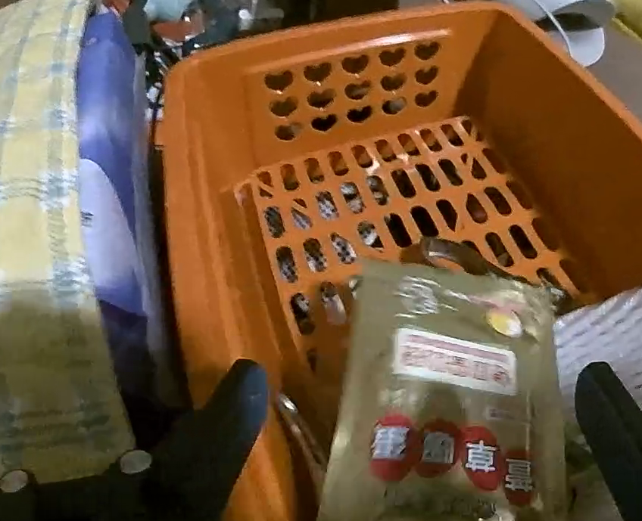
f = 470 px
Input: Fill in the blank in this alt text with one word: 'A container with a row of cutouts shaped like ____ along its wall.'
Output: hearts
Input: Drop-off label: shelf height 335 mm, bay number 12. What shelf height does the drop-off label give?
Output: The label gives a shelf height of 335 mm.
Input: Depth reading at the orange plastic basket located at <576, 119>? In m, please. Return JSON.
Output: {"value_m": 0.228}
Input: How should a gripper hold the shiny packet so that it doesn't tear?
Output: Gently, without squeezing hard
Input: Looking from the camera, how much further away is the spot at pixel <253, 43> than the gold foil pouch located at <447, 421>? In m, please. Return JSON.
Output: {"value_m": 0.116}
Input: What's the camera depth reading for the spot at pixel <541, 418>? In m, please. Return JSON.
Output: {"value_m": 0.147}
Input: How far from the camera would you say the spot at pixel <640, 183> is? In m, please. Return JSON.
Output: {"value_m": 0.192}
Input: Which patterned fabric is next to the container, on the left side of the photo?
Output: A yellow plaid fabric is to the left of the container.
